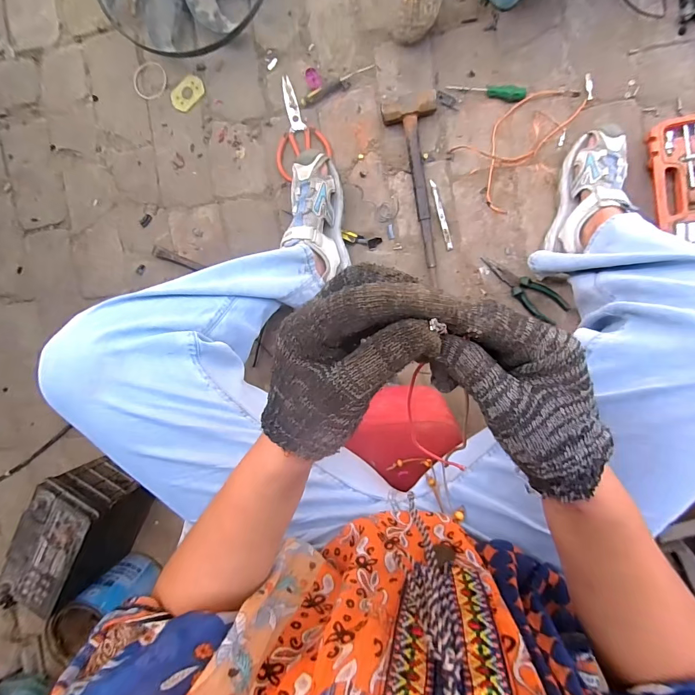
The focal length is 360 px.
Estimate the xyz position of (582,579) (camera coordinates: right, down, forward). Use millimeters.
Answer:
(174, 172, 269)

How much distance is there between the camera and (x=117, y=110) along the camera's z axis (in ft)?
2.464

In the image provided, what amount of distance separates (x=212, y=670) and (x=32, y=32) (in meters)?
1.151

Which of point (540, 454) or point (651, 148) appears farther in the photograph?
point (651, 148)

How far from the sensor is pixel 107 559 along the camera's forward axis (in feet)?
2.435

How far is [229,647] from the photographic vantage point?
220mm

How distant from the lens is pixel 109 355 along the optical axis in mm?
349

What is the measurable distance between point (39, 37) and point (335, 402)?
1.075m

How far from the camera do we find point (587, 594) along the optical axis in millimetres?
270

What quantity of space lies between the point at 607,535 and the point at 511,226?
2.014 ft

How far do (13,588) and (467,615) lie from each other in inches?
33.10

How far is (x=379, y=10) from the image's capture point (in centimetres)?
68.3

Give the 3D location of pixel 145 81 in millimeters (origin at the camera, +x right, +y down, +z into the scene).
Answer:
(-413, -542, 741)

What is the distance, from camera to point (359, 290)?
0.192 meters

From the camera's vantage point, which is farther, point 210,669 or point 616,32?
point 616,32

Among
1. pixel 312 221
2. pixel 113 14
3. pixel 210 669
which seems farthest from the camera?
pixel 113 14

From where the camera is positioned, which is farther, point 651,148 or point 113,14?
point 113,14

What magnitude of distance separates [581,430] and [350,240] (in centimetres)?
59.1

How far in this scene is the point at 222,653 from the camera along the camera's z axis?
0.215 m

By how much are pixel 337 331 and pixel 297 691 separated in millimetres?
218

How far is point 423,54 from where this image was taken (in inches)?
27.26

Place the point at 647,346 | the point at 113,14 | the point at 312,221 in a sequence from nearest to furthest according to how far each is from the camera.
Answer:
the point at 647,346
the point at 312,221
the point at 113,14

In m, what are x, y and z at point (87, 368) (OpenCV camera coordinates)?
(-0.245, 0.020, 0.342)
